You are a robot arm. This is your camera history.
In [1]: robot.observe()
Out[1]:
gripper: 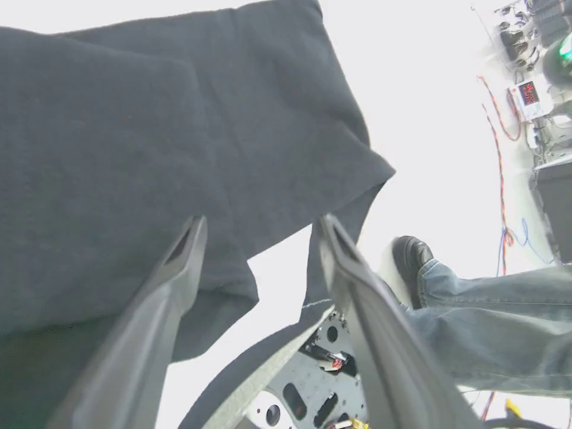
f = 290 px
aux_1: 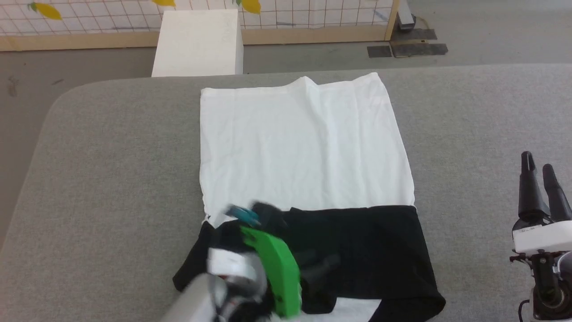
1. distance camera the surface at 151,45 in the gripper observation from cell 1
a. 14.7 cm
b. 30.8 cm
a
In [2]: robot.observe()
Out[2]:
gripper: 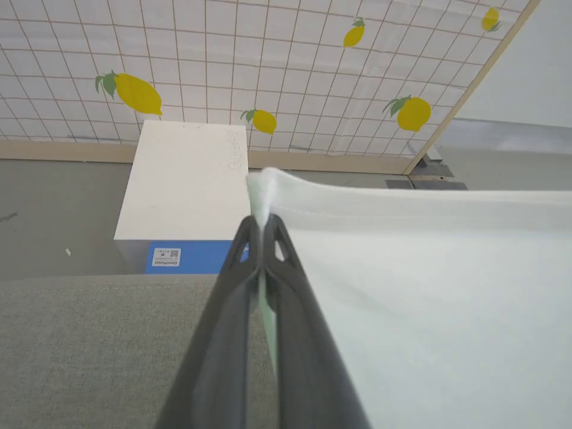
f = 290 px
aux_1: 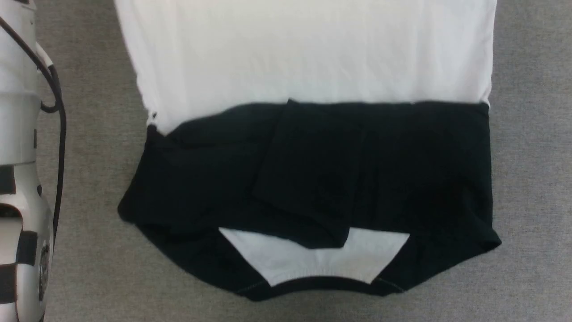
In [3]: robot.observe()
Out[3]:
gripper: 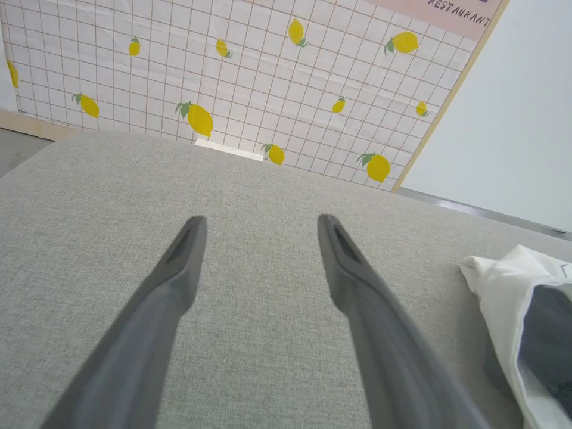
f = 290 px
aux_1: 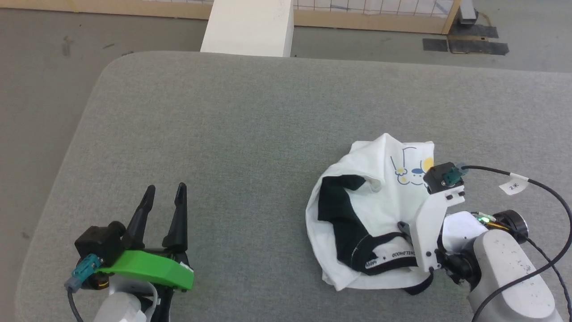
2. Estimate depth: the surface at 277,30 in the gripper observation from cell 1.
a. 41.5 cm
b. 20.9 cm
b
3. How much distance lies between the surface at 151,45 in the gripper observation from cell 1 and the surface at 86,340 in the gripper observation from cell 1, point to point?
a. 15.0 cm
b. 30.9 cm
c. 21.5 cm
a
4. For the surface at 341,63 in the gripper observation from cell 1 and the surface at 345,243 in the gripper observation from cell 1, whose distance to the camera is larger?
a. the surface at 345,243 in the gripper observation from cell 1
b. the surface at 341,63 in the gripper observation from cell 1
b
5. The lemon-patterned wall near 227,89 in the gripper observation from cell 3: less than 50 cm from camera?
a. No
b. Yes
a
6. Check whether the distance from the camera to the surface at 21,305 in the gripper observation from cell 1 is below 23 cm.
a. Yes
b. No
a
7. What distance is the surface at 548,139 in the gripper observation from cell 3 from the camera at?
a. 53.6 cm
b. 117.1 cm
b
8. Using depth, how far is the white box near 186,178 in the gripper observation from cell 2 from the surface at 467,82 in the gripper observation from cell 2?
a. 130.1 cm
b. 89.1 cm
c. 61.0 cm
c
